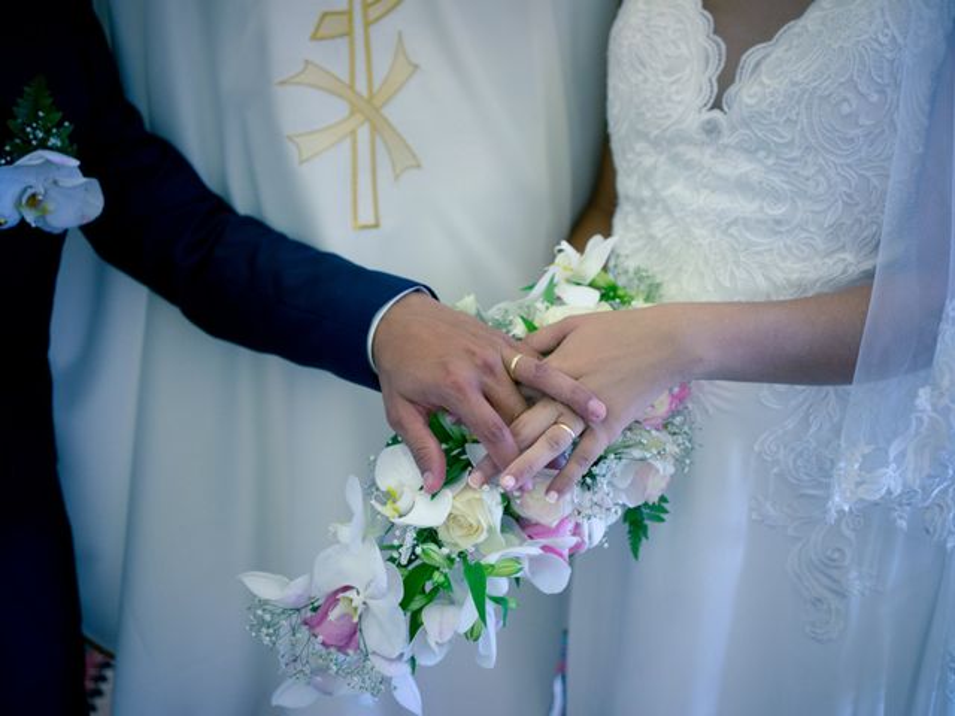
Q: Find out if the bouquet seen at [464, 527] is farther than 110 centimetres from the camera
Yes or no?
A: no
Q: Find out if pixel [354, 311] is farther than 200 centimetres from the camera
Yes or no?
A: no
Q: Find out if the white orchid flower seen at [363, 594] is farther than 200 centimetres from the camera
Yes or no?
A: no
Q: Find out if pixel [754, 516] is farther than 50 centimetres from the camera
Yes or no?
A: yes
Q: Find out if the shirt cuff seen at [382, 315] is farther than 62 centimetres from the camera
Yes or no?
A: yes
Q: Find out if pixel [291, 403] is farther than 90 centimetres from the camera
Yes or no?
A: yes
